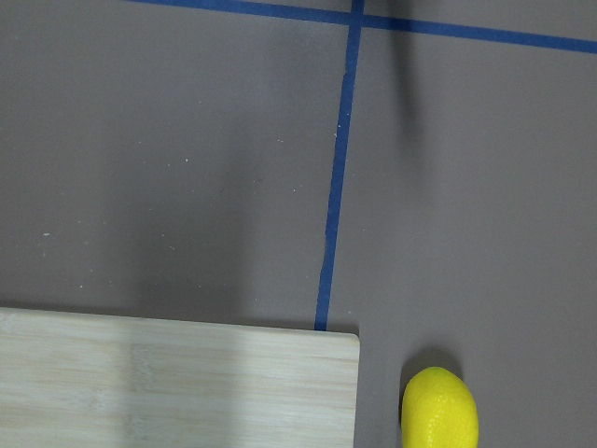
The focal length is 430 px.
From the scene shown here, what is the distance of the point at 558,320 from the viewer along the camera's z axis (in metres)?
0.35

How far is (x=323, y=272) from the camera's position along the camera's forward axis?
1.159 ft

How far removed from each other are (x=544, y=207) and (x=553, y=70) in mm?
112

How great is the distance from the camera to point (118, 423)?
34.2 centimetres

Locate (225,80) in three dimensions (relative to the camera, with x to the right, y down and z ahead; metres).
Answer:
(-0.060, -0.115, 0.351)

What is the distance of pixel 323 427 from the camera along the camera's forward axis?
0.34 meters

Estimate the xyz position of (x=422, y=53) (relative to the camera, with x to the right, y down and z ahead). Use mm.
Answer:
(99, -137, 350)

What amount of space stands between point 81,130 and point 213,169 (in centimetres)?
11.2

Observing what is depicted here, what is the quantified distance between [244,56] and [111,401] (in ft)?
0.97

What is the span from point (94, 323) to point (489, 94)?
14.41 inches

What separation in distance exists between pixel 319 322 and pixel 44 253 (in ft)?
0.77

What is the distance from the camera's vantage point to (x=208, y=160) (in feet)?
1.16

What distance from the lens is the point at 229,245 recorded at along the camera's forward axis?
0.35m

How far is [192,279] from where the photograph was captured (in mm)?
354

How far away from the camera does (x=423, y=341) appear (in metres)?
0.35

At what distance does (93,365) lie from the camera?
1.118ft

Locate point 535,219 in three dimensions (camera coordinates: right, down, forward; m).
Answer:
(0.193, -0.002, 0.352)

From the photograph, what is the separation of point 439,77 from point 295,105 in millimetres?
120
